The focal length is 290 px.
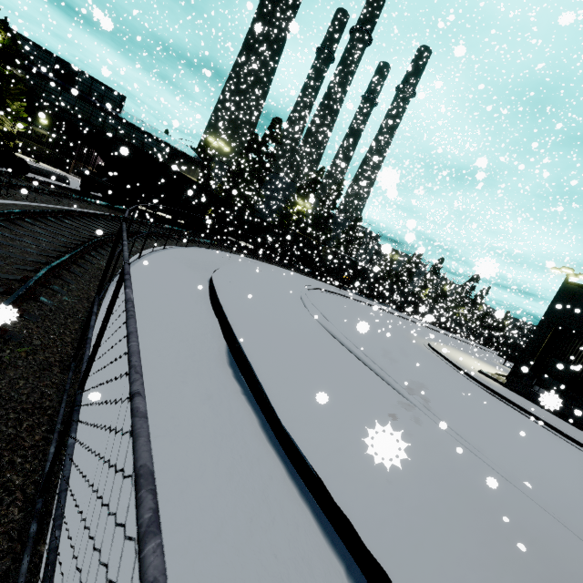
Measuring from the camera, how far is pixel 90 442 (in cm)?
303

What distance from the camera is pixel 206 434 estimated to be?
3.82m

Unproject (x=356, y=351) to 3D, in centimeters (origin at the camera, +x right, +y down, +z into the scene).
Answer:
(245, 225, 1097)

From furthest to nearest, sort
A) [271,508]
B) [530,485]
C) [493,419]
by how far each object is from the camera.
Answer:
[493,419] > [530,485] > [271,508]

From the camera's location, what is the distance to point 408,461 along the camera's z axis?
5133 millimetres

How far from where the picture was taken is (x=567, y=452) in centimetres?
1175

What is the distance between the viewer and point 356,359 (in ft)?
33.0

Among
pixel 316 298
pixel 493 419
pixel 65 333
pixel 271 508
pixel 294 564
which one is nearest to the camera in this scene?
pixel 294 564

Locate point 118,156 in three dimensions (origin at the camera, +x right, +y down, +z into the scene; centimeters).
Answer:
(-1091, -855, 1842)

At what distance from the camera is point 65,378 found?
12.0ft

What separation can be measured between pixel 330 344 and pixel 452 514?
631 centimetres

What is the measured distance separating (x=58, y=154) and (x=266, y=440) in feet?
125

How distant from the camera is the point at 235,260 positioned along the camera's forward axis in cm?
2350

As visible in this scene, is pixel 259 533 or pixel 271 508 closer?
pixel 259 533

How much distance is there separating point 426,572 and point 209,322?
632cm

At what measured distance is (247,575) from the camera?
2.49 metres

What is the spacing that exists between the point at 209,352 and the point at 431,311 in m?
62.8

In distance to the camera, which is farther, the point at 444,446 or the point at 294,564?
the point at 444,446

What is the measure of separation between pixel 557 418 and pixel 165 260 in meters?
23.1

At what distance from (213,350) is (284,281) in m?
15.8

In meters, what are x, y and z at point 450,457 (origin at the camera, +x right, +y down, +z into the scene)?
(3.27, 3.42, 6.00)

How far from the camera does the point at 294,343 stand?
8.64 m

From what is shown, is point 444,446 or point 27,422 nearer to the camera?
point 27,422
